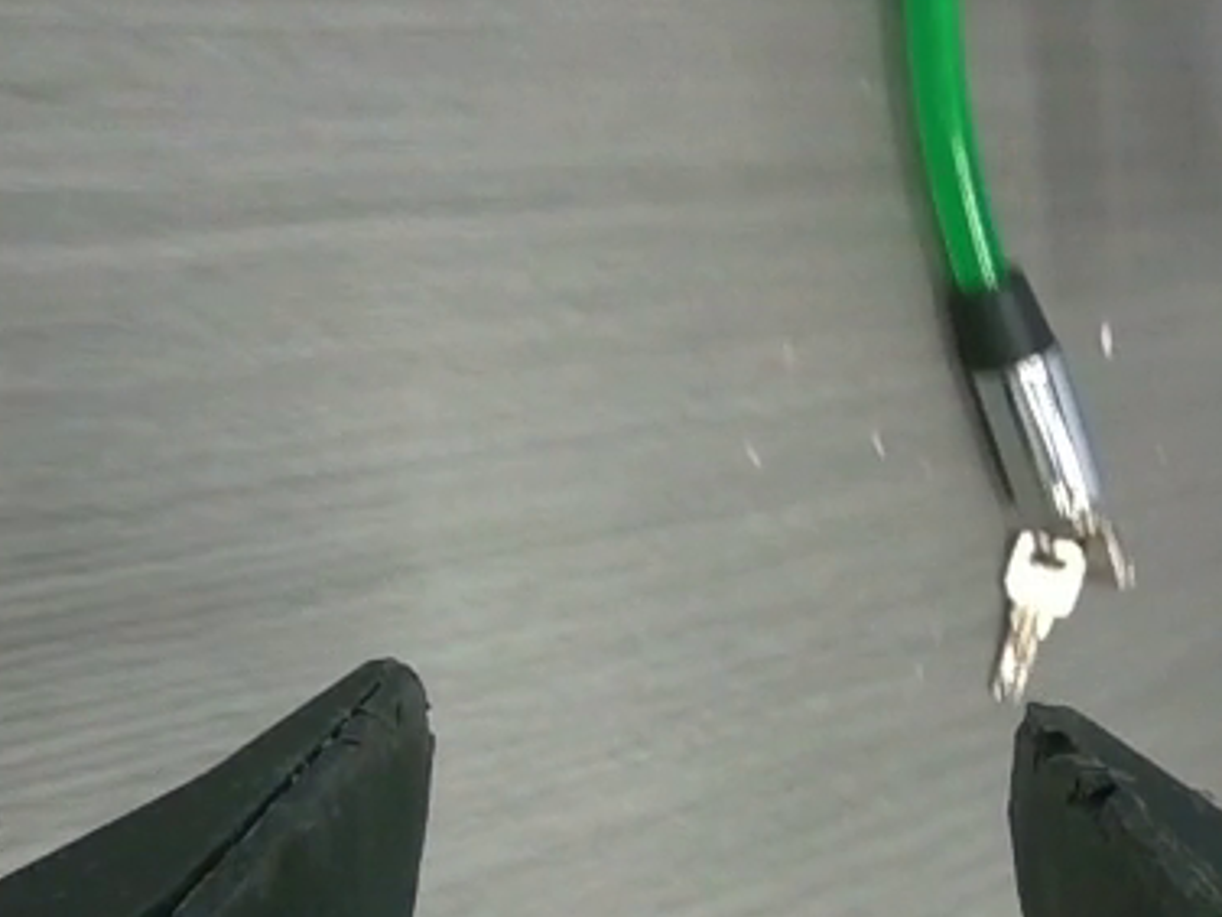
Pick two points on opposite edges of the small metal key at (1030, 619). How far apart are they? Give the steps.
Real span ≈ 4.3 cm
Edge pixels: (1003, 701), (1058, 537)
Apparent span = sqrt((1058 - 1003)^2 + (701 - 537)^2) = 173 px
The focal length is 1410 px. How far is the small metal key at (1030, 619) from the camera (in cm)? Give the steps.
Depth = focal length * real span / apparent span = 1410 * 4.3 / 173 = 35.0 cm
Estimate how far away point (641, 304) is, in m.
0.281
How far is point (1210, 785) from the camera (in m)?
0.403
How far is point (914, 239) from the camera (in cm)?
32.1
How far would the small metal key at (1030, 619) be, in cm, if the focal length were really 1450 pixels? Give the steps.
Depth = focal length * real span / apparent span = 1450 * 4.3 / 173 = 36.0 cm
